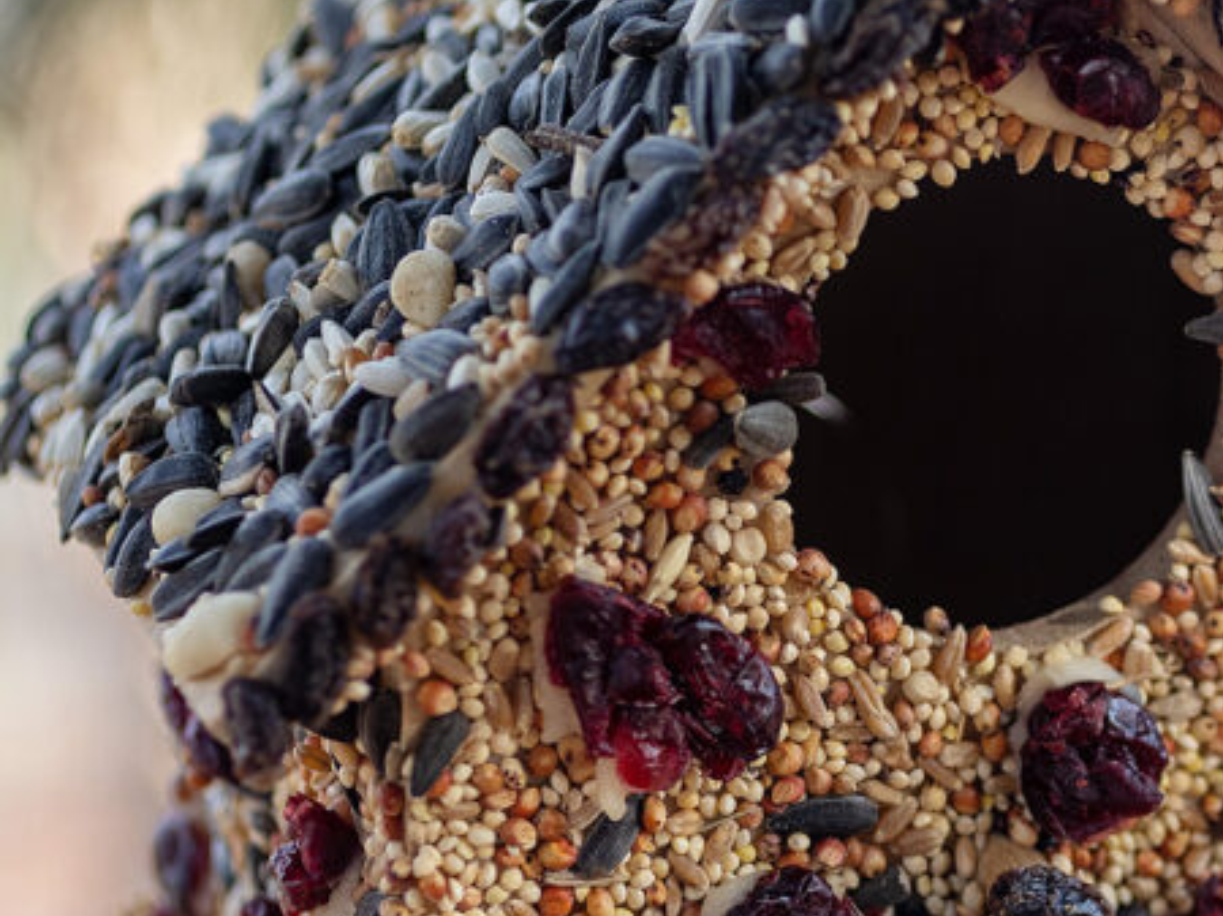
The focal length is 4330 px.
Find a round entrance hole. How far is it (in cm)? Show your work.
Pixel: (1001, 395)
Opposite edges: (917, 618), (1088, 183)
Size in pixels = sqrt((1088 - 917)^2 + (618 - 183)^2) = 467 px
Real size ≈ 4.5 cm
Depth = focal length * real size / size in pixels = 4330 * 4.5 / 467 = 41.7 cm
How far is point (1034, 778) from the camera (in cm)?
36.3
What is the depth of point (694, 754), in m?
0.354
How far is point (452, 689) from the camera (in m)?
0.343
